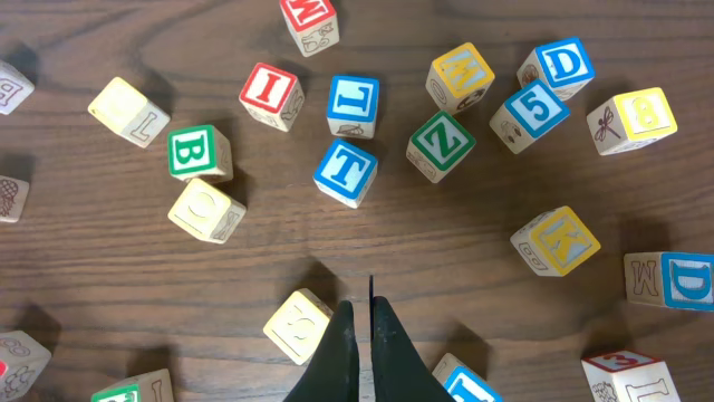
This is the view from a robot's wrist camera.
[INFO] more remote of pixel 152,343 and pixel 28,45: Pixel 28,45
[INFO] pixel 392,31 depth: 27.1 cm
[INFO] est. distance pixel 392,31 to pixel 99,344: 29.7 cm
